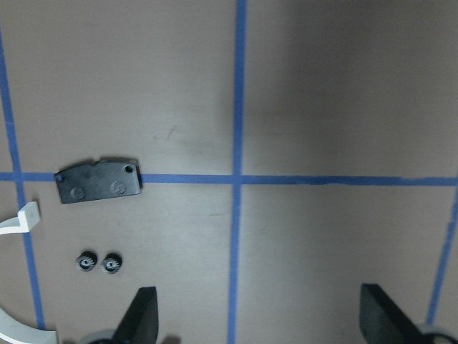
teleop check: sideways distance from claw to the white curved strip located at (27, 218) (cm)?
Roughly 23.2 cm to the left for the white curved strip located at (27, 218).
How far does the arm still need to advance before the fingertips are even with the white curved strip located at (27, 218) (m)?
That'd be 0.193 m.
